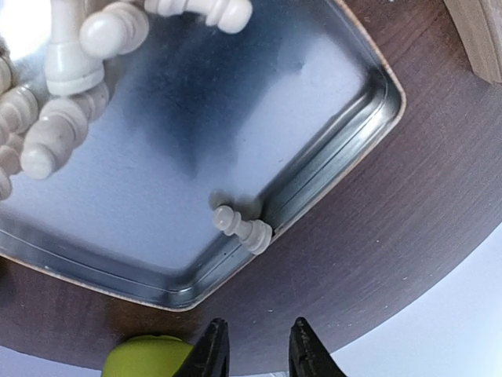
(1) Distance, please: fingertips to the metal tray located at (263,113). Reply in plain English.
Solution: Straight-line range from the fingertips to the metal tray located at (263,113): 0.082 m.
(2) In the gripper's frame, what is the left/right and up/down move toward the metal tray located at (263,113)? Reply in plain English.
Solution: The sideways and vertical offset from the gripper's axis to the metal tray located at (263,113) is 0.002 m to the right and 0.073 m up.
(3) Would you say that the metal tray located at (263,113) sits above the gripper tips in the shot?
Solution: Yes.
